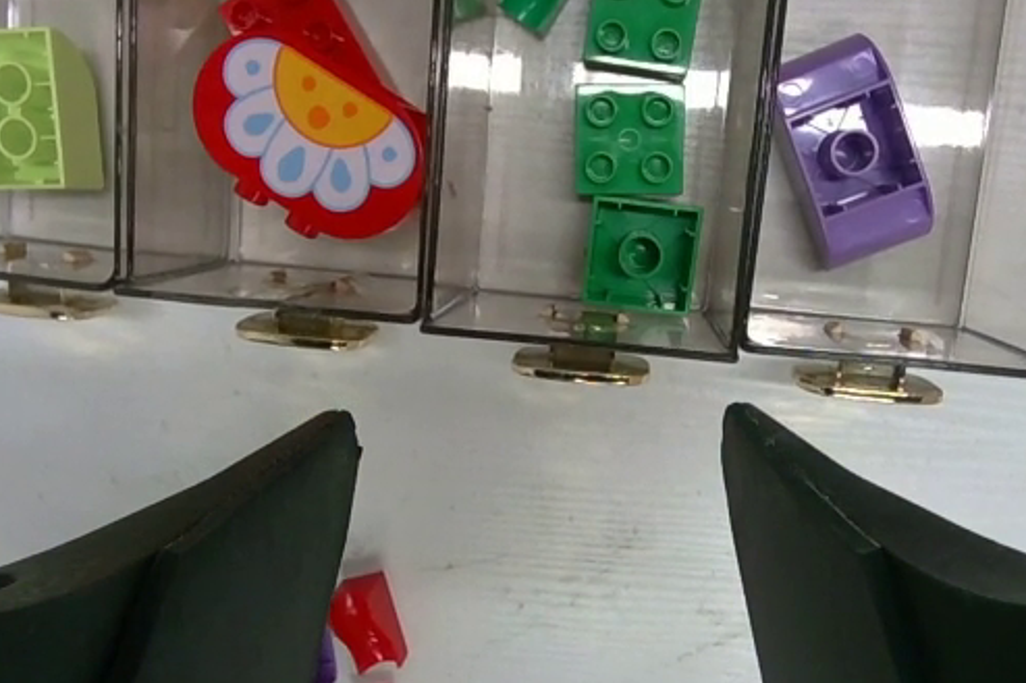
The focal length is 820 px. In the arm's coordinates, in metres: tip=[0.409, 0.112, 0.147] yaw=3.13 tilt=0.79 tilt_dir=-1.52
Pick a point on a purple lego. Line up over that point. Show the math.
Purple lego: at (856, 169)
Going straight down, the gripper lands at: (567, 367)
Offset right in the picture ≈ 0.081 m
Offset up in the picture ≈ 0.053 m
Picture right, in the arm's axes = (cos(yaw), sin(yaw)) = (cos(3.13), sin(3.13)) = (-1.000, 0.012)
Picture up, in the arm's axes = (-sin(yaw), cos(yaw)) = (-0.012, -1.000)
Move = offset right * picture right + offset up * picture up = 0.081 * (-1.000, 0.012) + 0.053 * (-0.012, -1.000) = (-0.082, -0.052) m
Goal = tip + move = (0.409, 0.112) + (-0.082, -0.052) = (0.327, 0.060) m
Distance to move = sqrt((-0.082)^2 + (-0.052)^2) = 0.097 m
Lined up to begin with (within 0.02 m)? 0.097 >= 0.02, so no
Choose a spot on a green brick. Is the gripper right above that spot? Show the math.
Green brick: at (25, 79)
Going straight down, the gripper lands at: (567, 367)
Offset right in the picture ≈ -0.164 m
Offset up in the picture ≈ 0.085 m
Picture right, in the arm's axes = (cos(yaw), sin(yaw)) = (cos(3.13), sin(3.13)) = (-1.000, 0.012)
Picture up, in the arm's axes = (-sin(yaw), cos(yaw)) = (-0.012, -1.000)
Move = offset right * picture right + offset up * picture up = -0.164 * (-1.000, 0.012) + 0.085 * (-0.012, -1.000) = (0.163, -0.087) m
Goal = tip + move = (0.409, 0.112) + (0.163, -0.087) = (0.572, 0.025) m
Distance to move = sqrt(0.163^2 + (-0.087)^2) = 0.185 m
Lined up (within 0.02 m)? 0.185 >= 0.02, so no
